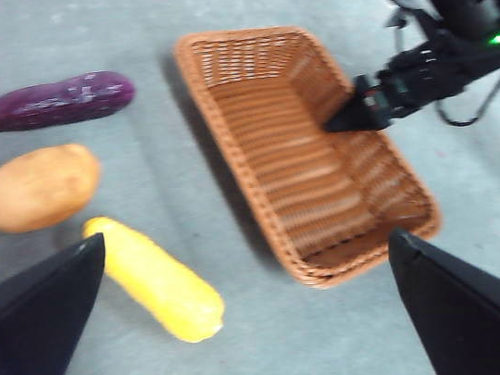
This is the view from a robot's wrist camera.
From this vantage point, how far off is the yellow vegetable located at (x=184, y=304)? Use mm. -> 318
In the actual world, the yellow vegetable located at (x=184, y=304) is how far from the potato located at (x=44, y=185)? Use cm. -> 13.9
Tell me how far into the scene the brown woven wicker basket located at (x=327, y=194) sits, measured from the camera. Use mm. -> 476
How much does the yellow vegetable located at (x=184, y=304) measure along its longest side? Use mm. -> 135
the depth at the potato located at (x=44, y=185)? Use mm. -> 321
